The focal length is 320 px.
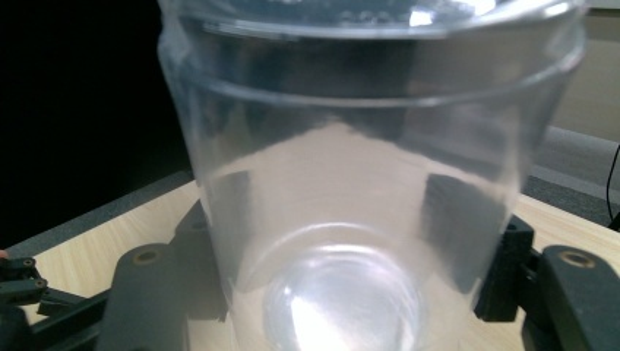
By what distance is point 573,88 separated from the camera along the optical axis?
4.221ft

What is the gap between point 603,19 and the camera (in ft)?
3.73

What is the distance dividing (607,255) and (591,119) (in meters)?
1.33

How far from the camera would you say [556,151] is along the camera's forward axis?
4.741 feet

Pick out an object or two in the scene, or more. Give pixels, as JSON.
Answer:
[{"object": "uppermost clear cup", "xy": [351, 168]}]

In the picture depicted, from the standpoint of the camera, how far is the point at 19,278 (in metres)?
0.24

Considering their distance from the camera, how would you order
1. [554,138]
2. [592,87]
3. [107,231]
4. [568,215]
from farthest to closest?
[554,138]
[592,87]
[107,231]
[568,215]

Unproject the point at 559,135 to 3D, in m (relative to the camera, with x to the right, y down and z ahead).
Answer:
(1.114, -0.178, 1.406)

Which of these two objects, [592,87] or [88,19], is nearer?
[88,19]

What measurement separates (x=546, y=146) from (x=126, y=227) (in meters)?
1.72

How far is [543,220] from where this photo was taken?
356 mm

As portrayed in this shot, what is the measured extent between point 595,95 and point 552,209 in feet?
4.15

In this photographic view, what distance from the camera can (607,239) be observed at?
12.89 inches

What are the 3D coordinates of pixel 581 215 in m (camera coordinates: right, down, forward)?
(1.122, 0.168, 1.302)

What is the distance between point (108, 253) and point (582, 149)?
1742mm

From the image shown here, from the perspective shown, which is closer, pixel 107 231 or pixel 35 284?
pixel 35 284

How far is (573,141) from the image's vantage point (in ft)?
4.51

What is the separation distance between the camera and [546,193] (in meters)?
1.44
